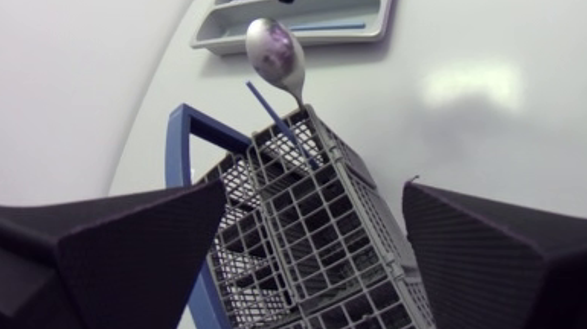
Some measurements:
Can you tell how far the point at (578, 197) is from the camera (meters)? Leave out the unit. 0.24
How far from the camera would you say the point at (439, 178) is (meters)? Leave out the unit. 0.33
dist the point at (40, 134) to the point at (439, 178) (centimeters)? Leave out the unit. 69
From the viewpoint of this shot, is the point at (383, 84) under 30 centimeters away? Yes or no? No.
